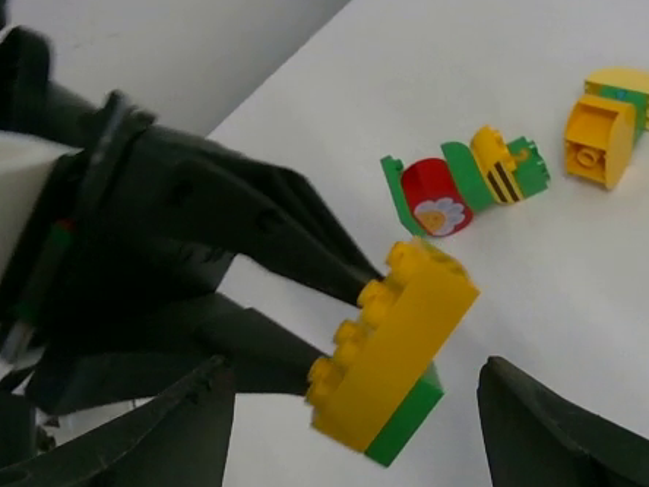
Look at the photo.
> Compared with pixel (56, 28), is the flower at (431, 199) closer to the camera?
yep
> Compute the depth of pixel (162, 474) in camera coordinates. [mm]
94 millimetres
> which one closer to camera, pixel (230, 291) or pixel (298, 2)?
pixel (230, 291)
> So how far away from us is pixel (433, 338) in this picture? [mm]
168 millimetres
